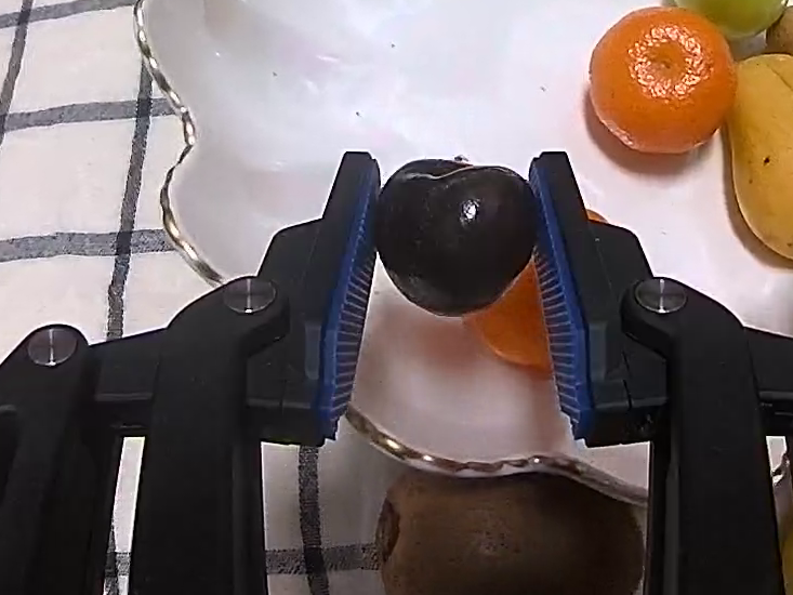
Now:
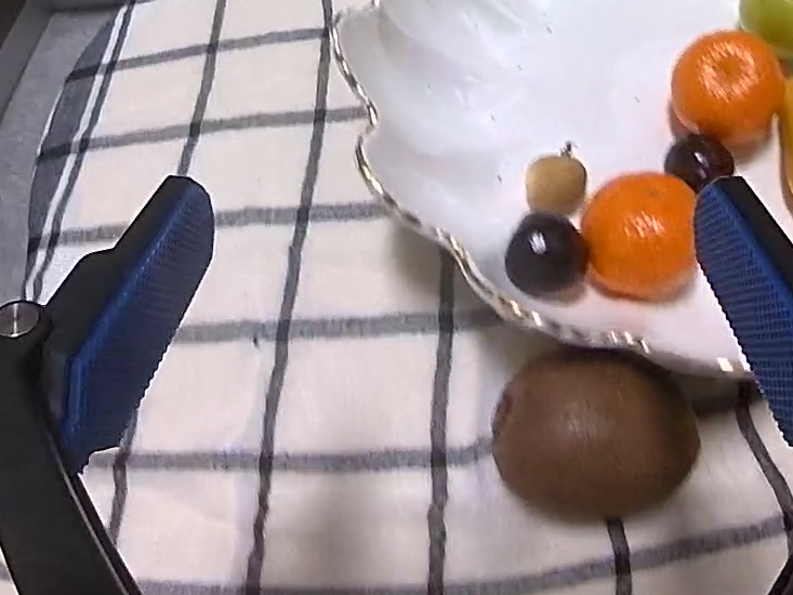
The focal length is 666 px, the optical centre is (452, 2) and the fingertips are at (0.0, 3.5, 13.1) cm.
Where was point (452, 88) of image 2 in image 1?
[303, 75]
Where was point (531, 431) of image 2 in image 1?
[428, 557]
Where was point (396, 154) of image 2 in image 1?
[216, 173]
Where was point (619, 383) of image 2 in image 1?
[538, 505]
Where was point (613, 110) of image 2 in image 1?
[513, 103]
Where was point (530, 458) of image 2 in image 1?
[427, 592]
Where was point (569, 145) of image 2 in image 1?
[458, 158]
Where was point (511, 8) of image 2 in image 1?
out of view
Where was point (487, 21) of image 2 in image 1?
out of view
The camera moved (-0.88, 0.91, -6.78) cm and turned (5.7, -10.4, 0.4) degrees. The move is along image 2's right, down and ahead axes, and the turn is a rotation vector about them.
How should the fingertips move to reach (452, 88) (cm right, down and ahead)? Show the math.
Match in image 1: (303, 75)
Lens distortion: small
Corrected for the turn = (303, 75) rotated by (-5.7, 10.4, -0.4) degrees = (426, 141)
Parallax in y = 141 - 88 = 53 px
Pixels from centre = 141 - 2 = 139 px
Depth = (focal length · move down - pixels from centre · move ahead) / parallax = (666 · 0.91 - 139 · (-6.78)) / 53 = (606.06 - (-942.42)) / 53 = 1548.48 / 53 = 29.2 cm
Right of the camera = (x - centre x) · depth / focal length = (452 - 452) · 29.2 / 666 = 0.0 cm
Down from the camera = (y - centre y) · depth / focal length = (88 - 2) · 29.2 / 666 = 3.8 cm
Offset = (right, down, depth) - fingertips = (0.0, 3.8, 29.2) - (0.0, 3.5, 13.1) = (0.0, 0.3, 16.1) cm
Would the fingertips close on that exact spot? no
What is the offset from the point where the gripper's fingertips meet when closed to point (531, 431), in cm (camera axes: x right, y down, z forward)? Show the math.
Match in image 1: (428, 557)
Lens distortion: too large to triangulate
Estimated depth ≈ 15.6 cm
Right of the camera ≈ 2.2 cm
Down from the camera ≈ 11.9 cm
Offset = (right, down, depth) - fingertips = (2.2, 11.9, 15.6) - (0.0, 3.5, 13.1) = (2.2, 8.4, 2.5) cm
Would the fingertips close on that exact spot? no
